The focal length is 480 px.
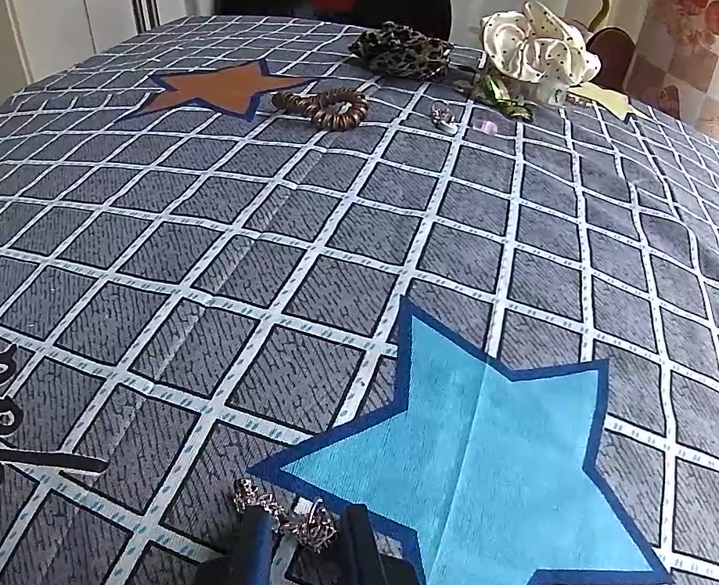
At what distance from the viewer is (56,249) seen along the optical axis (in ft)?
0.653

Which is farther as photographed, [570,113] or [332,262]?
[570,113]

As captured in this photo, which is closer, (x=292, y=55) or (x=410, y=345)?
(x=410, y=345)

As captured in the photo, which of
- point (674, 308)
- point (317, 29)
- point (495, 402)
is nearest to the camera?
point (495, 402)

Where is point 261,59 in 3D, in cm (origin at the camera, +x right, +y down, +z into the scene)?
(-8.2, -22.1, 40.7)

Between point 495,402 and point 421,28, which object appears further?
point 421,28

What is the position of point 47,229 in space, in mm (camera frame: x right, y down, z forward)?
(-158, -41, 212)

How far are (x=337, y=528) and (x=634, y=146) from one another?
39.2cm

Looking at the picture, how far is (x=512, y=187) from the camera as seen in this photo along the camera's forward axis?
25.9cm

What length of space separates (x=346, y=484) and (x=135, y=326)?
0.321ft

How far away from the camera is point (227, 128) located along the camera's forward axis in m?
0.289

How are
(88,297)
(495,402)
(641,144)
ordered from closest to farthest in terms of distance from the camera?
1. (495,402)
2. (88,297)
3. (641,144)

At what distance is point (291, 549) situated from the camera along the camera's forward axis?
4.44 inches

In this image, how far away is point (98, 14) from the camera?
34.49 inches

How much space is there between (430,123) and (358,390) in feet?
0.729

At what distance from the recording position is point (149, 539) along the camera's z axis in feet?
0.359

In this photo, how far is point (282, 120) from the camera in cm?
30.1

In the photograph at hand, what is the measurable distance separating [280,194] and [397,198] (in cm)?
5.7

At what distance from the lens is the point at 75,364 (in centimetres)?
15.1

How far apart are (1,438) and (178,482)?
0.233 feet

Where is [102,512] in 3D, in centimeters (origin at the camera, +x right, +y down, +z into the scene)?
(-7.4, 6.0, 11.3)

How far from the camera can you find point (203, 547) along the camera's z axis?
0.110 meters

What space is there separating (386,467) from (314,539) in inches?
1.19
